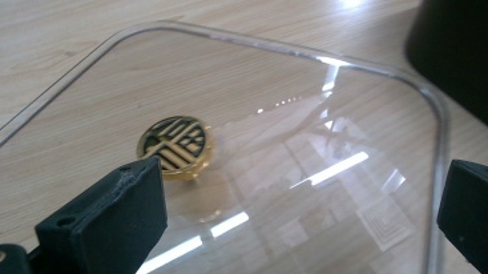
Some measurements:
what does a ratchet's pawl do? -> Stops the gear turning backwards
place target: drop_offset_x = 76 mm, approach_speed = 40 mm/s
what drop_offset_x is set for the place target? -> The drop_offset_x is set to 76 mm.
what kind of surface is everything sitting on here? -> It's a light wood-grain surface, like a tabletop.
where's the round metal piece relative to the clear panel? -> The round gold-and-black piece is on the clear panel, toward its left side.
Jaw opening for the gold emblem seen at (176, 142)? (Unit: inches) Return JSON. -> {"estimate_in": 1.3}
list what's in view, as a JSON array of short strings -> ["round gold and black emblem", "clear panel with rounded corners", "light wood-grain surface", "black gripper fingers", "dark object at top right"]
